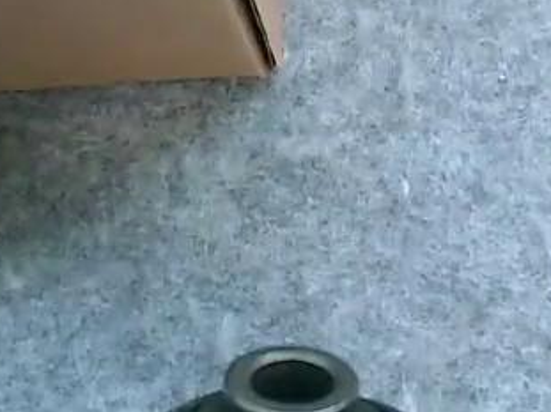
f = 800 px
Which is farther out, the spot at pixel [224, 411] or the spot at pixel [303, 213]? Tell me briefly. The spot at pixel [303, 213], I'd say.
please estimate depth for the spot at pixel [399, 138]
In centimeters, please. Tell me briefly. Roughly 18.9 cm from the viewpoint.
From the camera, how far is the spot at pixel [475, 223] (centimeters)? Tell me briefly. Maybe 17.9 cm.
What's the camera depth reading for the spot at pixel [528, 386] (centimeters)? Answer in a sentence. Its depth is about 16.7 cm.
